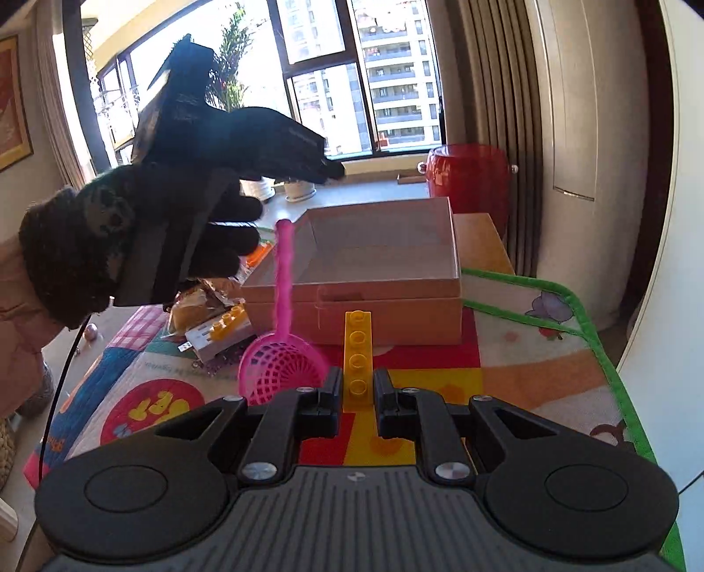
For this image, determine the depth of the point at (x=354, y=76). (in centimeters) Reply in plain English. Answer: The range from the camera to the point at (x=354, y=76) is 240.4 cm.
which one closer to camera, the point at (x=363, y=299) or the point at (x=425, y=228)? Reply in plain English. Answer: Out of the point at (x=363, y=299) and the point at (x=425, y=228), closest to the camera is the point at (x=363, y=299).
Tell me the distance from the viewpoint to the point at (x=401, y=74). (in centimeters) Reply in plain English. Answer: From the lens, the point at (x=401, y=74) is about 232.0 cm away.
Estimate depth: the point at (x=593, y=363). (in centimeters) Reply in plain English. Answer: The point at (x=593, y=363) sits 21.7 cm from the camera.
